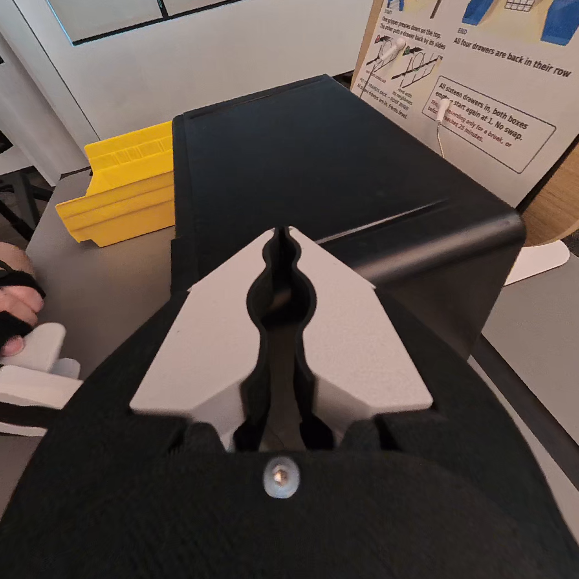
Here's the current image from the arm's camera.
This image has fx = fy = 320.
Taking depth into account, what's the distance between the grey table at (562, 349) and the yellow bin at (125, 190)? Reply in plain English.
In the real scene, the grey table at (562, 349) and the yellow bin at (125, 190) are separated by 56.6 centimetres, point to point.

Range to the yellow bin at (125, 190)? Reply in plain English.
The camera is separated from the yellow bin at (125, 190) by 46.1 centimetres.

If you measured straight from pixel (277, 76) to the instruction poster at (501, 43) with a ruler, what would you get? Reply in plain English.
The segment joining pixel (277, 76) and the instruction poster at (501, 43) has a length of 291.3 centimetres.

